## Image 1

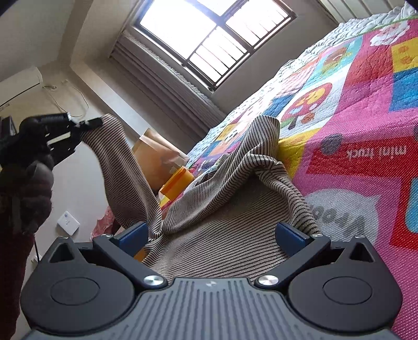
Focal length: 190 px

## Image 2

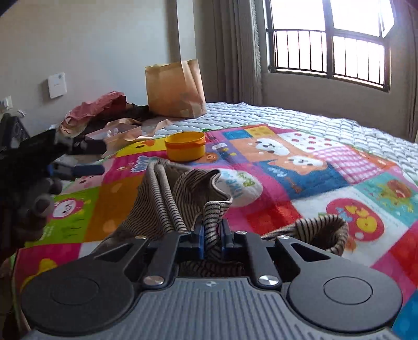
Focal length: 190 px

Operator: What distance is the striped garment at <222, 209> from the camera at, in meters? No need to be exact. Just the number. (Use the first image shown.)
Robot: 0.3
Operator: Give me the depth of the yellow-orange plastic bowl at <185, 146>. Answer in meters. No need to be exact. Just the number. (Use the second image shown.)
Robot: 0.5
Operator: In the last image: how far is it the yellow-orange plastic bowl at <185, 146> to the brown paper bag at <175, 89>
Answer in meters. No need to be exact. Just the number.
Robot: 0.6
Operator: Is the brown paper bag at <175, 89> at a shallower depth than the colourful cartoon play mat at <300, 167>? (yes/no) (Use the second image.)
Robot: No
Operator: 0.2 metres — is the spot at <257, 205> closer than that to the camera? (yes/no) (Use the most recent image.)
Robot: No
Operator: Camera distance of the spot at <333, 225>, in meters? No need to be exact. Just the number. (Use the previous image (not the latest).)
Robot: 0.1
